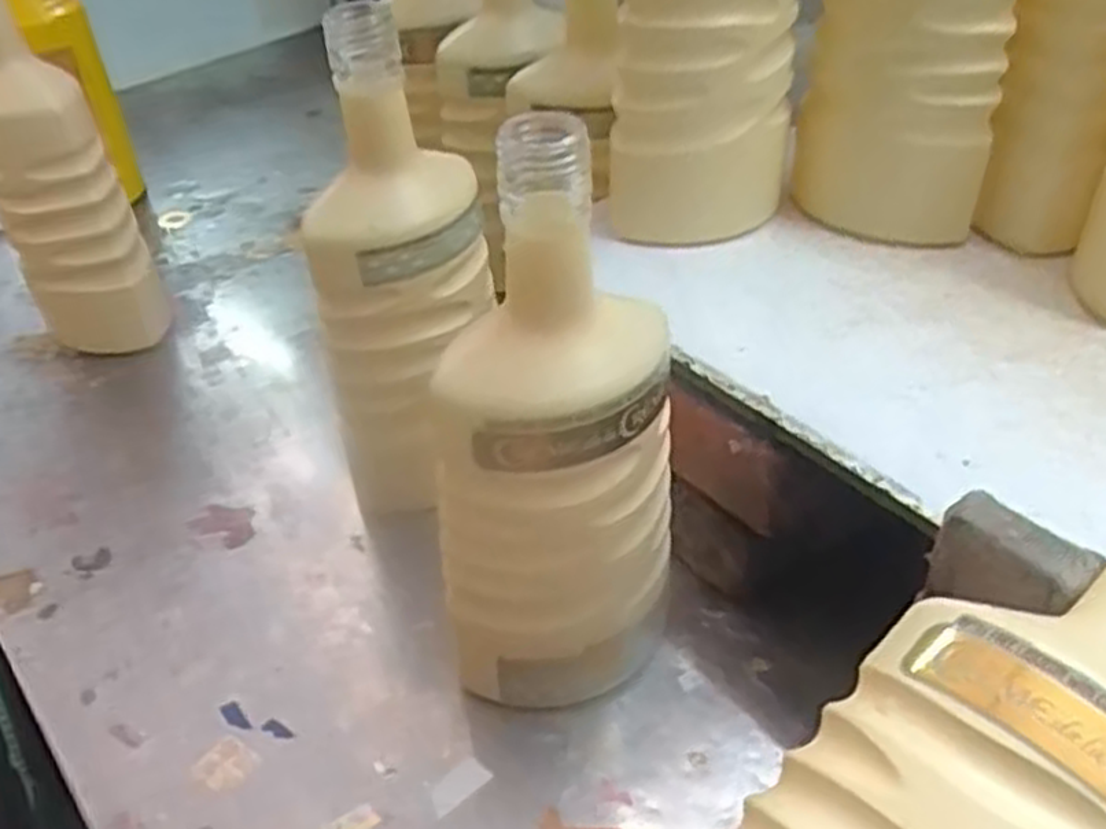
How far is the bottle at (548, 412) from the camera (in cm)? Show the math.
Endpoints: (552, 113), (548, 706)
Physical span: about 23.1 cm
Apparent span = sqrt((552 - 548)^2 + (706 - 113)^2) = 593 px
Focal length: about 980 px
Depth = focal length * physical span / apparent span = 980 * 23.1 / 593 = 38.2 cm
